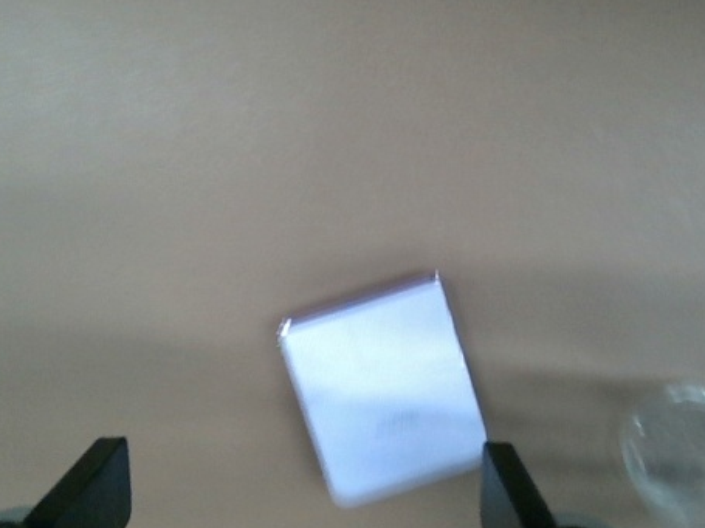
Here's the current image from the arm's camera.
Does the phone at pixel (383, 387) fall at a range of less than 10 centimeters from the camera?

No.

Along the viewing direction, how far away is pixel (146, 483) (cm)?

29.5 centimeters.

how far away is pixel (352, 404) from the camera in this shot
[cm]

27.3 centimeters.

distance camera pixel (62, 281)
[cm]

28.2 centimeters.

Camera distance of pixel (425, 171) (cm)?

27.5 centimeters.

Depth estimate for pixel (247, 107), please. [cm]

27.1 centimeters.

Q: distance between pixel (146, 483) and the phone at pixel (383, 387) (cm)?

12.7 centimeters.

